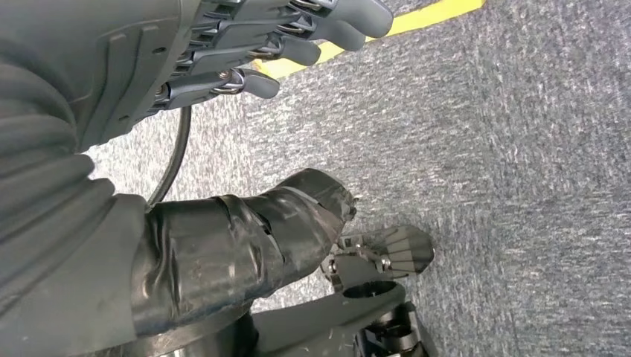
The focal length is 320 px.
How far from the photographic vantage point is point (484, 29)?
344 mm

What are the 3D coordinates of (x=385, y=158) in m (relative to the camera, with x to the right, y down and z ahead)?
(0.082, -0.021, 0.385)

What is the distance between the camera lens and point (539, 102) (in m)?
0.324

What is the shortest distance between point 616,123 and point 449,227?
0.181m

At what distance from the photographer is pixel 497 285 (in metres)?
0.338

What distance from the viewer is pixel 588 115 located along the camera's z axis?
30.9 cm

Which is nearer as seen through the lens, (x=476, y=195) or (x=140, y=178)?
(x=476, y=195)

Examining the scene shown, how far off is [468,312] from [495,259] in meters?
0.065

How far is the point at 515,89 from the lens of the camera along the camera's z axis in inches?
13.10

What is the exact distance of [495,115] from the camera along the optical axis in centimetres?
34.0

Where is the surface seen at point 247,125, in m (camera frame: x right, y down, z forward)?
(-0.098, -0.073, 0.459)

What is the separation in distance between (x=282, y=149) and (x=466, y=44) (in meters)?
0.253

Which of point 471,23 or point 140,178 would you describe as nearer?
point 471,23

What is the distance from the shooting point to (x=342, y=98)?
1.329 ft

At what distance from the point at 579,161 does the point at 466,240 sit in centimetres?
13.2

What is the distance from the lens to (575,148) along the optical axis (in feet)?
1.026

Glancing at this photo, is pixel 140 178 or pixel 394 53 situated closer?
pixel 394 53

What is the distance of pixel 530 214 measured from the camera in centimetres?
32.7

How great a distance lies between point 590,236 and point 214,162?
460 mm

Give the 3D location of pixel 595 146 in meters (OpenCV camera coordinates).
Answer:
(0.270, -0.028, 0.306)

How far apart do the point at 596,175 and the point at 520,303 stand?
0.147 metres
